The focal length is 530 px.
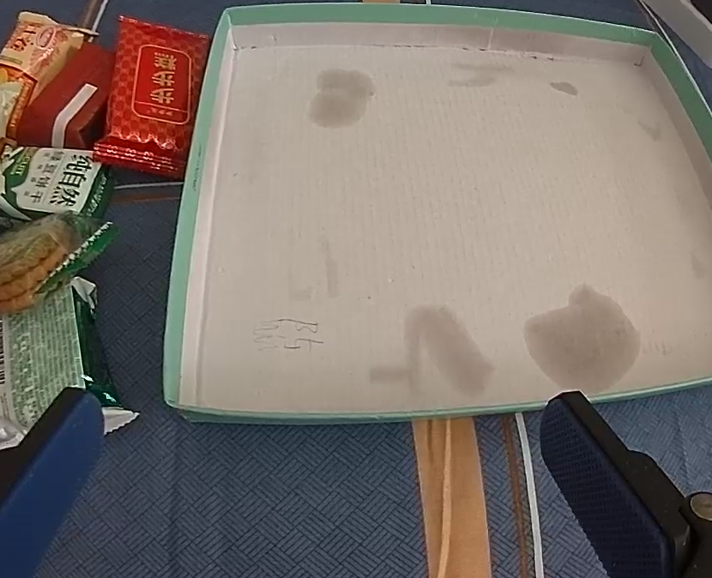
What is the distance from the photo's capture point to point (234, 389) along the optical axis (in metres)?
0.212

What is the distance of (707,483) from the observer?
0.199 m

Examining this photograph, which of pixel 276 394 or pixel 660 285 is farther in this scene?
pixel 660 285

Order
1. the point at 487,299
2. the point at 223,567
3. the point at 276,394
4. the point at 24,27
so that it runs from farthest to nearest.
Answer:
the point at 24,27
the point at 487,299
the point at 276,394
the point at 223,567

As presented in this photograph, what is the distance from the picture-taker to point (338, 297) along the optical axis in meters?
0.231

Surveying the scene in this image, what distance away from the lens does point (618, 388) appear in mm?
218

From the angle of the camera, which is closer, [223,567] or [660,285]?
[223,567]

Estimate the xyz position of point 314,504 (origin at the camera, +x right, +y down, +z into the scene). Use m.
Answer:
(-0.015, 0.084, 0.194)

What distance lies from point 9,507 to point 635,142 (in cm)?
33.4

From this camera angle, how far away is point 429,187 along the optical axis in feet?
0.848

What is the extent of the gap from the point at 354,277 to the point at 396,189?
53 mm

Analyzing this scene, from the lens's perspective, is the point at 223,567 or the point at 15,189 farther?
the point at 15,189

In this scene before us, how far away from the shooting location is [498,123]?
0.279 meters

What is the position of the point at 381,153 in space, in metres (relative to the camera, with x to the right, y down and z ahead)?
(0.014, -0.069, 0.266)

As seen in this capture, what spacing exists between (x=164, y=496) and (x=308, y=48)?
10.25 inches

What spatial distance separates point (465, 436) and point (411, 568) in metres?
0.058

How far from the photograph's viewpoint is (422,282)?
236 millimetres

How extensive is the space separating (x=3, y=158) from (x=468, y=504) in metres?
0.279

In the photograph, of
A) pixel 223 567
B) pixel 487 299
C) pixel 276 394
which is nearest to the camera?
pixel 223 567

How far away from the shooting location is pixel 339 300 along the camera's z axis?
0.231m

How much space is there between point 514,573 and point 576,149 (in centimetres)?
22.1

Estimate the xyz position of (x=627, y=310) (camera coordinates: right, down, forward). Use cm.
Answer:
(13.3, 1.3, 23.4)

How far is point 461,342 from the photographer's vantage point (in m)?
0.225
